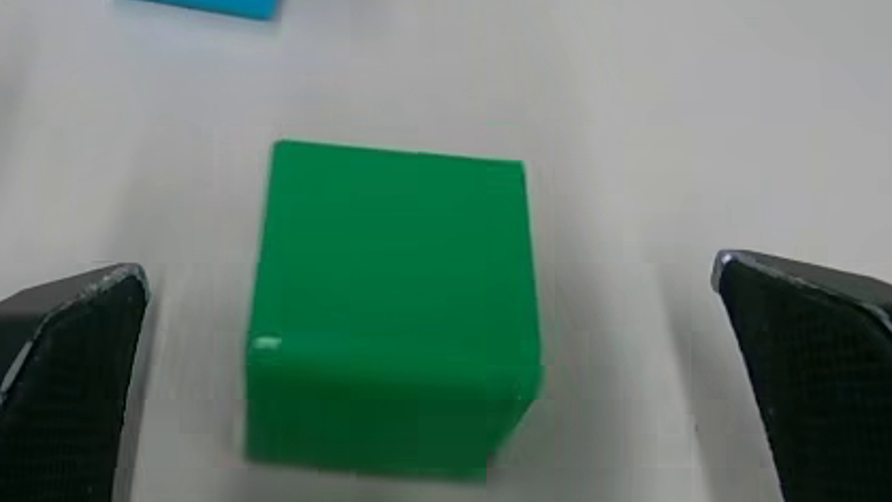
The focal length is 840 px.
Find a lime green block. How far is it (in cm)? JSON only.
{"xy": [395, 315], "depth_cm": 8.0}
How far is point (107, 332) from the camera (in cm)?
8.8
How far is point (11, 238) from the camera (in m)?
0.110
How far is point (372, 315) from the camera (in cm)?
7.9
